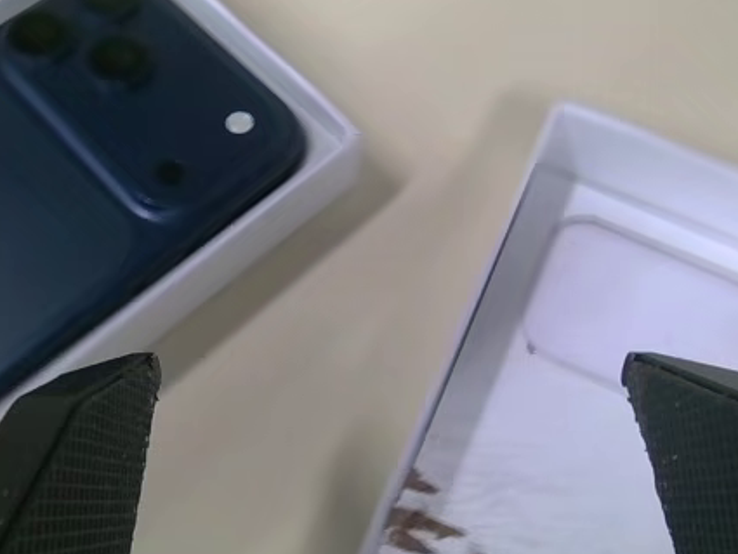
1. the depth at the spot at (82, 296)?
0.156 m.
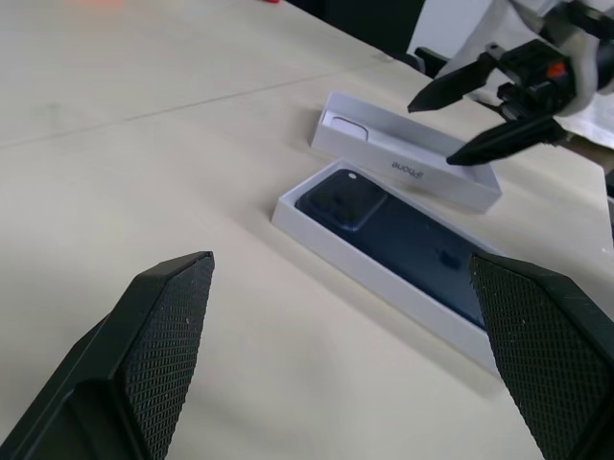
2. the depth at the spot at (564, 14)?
0.244 m.
